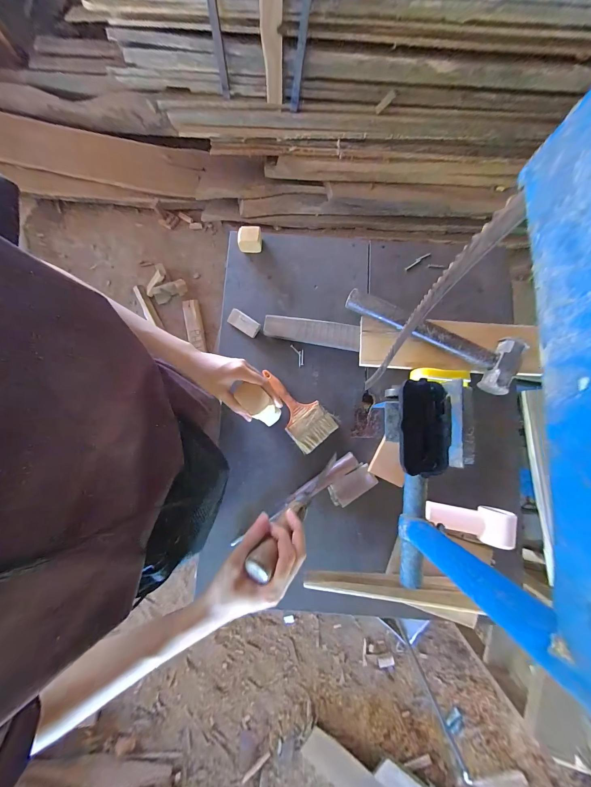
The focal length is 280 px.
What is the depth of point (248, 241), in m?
0.60
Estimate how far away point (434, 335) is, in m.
0.54
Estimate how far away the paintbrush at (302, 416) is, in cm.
59.2
